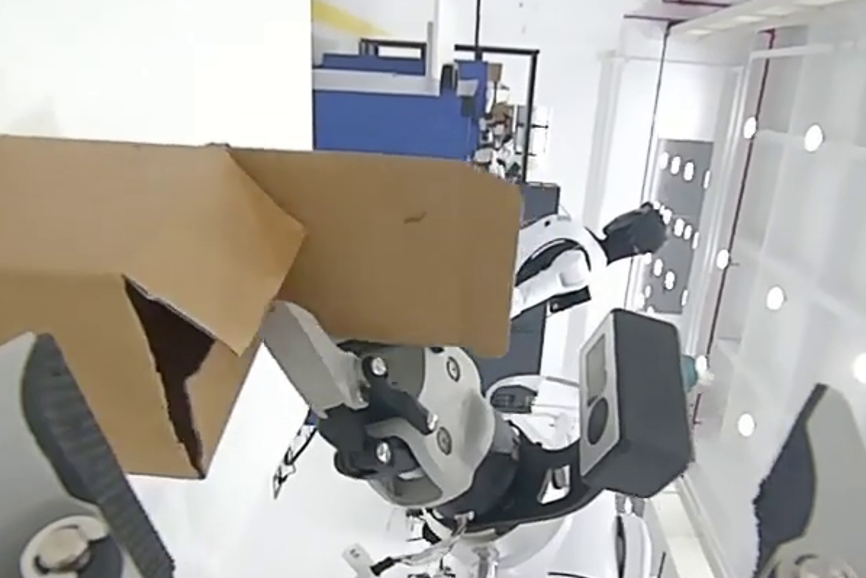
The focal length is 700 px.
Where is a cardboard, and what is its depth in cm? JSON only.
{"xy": [154, 259], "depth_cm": 18.1}
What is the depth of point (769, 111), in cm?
703.5
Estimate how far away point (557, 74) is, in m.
7.025
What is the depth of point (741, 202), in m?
7.301
